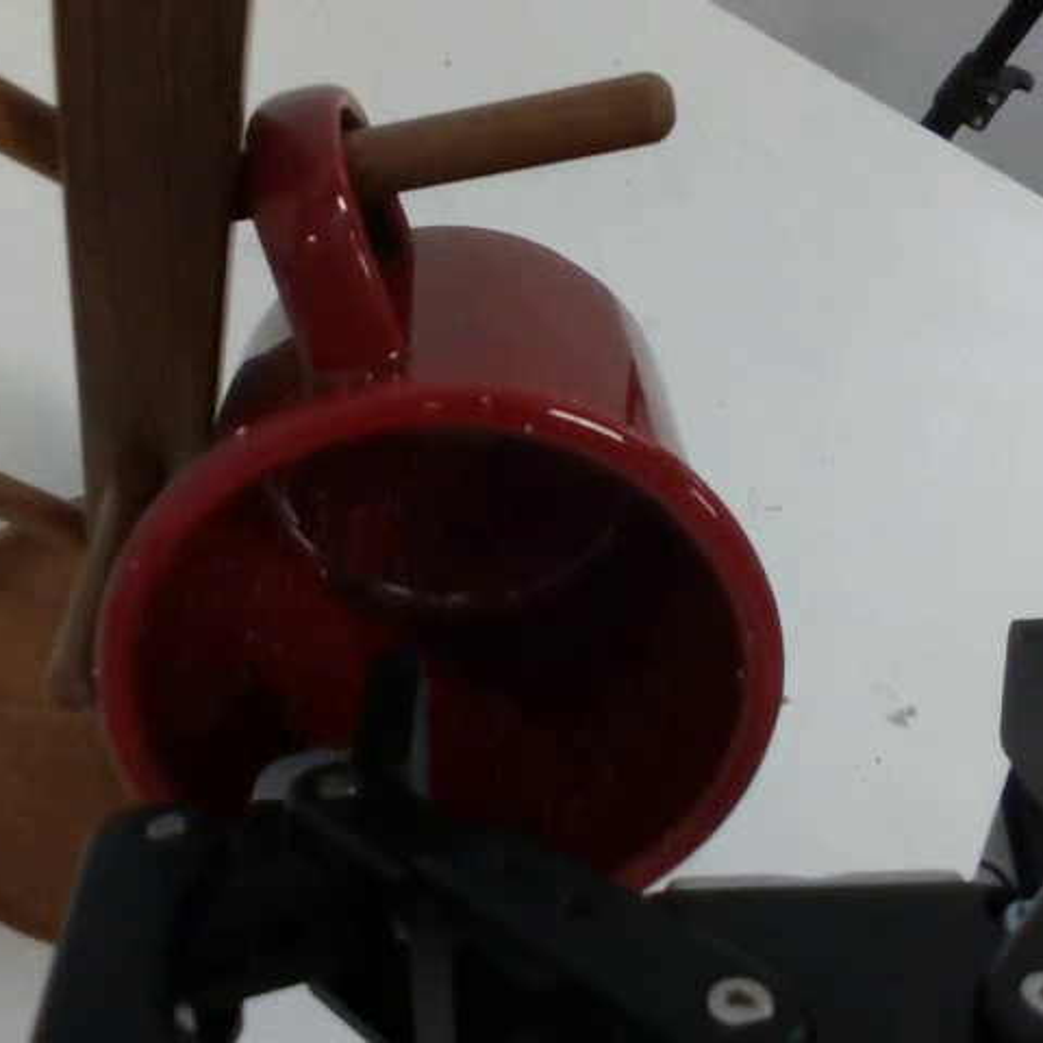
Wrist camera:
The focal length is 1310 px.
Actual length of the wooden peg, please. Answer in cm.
4.3 cm
